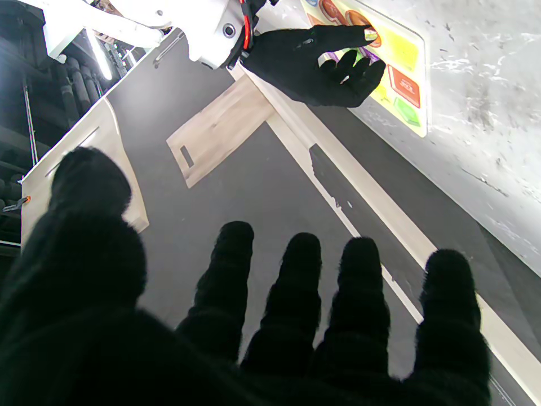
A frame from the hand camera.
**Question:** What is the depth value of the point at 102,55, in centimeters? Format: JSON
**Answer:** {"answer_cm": 275.9}

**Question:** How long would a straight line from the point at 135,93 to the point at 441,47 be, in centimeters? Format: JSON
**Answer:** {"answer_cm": 105.5}

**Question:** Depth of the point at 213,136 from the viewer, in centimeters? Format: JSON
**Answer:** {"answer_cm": 82.5}

